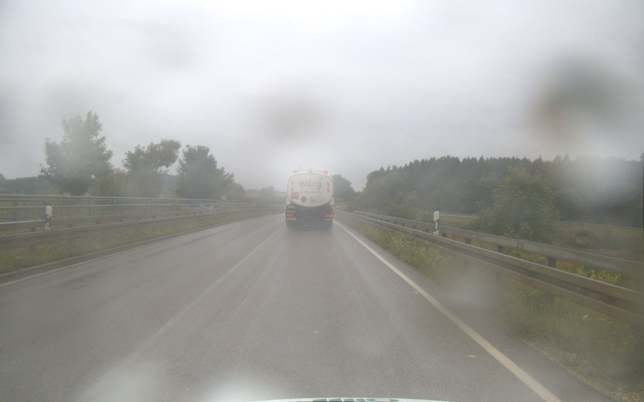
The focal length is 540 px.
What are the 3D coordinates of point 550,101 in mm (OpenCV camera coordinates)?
(2420, -994, 5868)

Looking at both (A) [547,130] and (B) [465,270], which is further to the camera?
(B) [465,270]

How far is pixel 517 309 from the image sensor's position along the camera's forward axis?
684 centimetres

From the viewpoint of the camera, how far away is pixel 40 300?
12861 mm

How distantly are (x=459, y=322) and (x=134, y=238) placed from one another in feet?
44.4

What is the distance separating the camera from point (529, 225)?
68.6 feet

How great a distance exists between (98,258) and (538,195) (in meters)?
17.5

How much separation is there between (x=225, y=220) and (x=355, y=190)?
12.4m

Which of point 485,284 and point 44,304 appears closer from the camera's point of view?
point 485,284

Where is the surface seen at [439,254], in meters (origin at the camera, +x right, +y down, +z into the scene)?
(2.53, 1.22, 12.27)

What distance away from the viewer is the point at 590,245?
5.92 m

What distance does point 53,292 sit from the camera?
12899 mm

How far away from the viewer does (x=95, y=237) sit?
1670 centimetres

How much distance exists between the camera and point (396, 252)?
15631 mm

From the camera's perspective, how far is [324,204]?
27.5 metres

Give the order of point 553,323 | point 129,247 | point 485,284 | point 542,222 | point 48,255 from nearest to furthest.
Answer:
point 553,323, point 485,284, point 48,255, point 129,247, point 542,222

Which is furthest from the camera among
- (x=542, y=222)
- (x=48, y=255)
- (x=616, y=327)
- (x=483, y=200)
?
(x=483, y=200)

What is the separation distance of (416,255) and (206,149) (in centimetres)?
5019

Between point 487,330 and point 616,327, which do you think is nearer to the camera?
point 616,327

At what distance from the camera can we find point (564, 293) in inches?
250

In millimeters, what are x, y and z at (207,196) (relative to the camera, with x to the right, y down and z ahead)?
(-13538, -97, 60981)

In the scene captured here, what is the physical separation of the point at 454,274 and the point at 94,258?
32.0ft

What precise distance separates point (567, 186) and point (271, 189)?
22.0m
